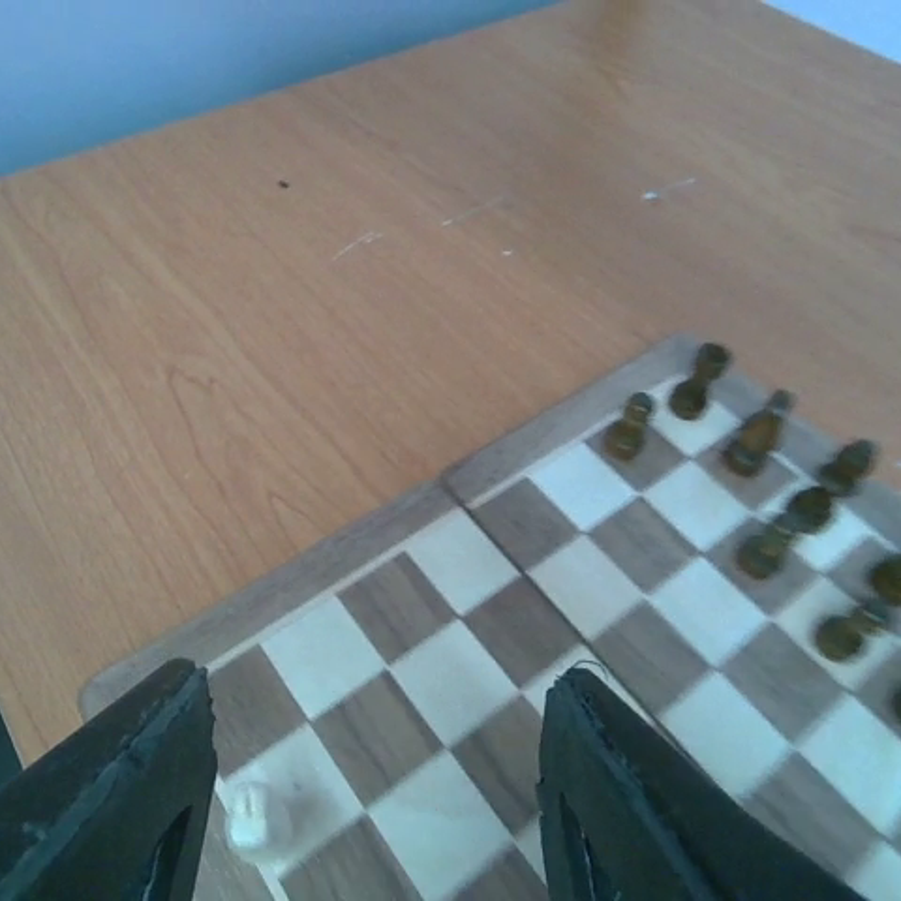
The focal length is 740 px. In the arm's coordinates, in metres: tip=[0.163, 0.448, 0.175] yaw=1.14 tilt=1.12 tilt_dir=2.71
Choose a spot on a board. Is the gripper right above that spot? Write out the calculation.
Board: at (381, 671)
Where the gripper would land: (378, 873)
Offset right in the image ≈ 0.001 m
Offset up in the image ≈ 0.056 m
Image right, in the arm's axes = (cos(yaw), sin(yaw)) = (cos(1.14), sin(1.14)) = (0.418, 0.909)
Image up, in the arm's axes = (-sin(yaw), cos(yaw)) = (-0.909, 0.418)
Move = offset right * image right + offset up * image up = 0.001 * (0.418, 0.909) + 0.056 * (-0.909, 0.418) = (-0.050, 0.024) m
Goal = tip + move = (0.163, 0.448) + (-0.050, 0.024) = (0.113, 0.472) m
Length of the move = sqrt((-0.050)^2 + 0.024^2) = 0.055 m
Lined up (within 0.02 m)? 0.055 >= 0.02, so no
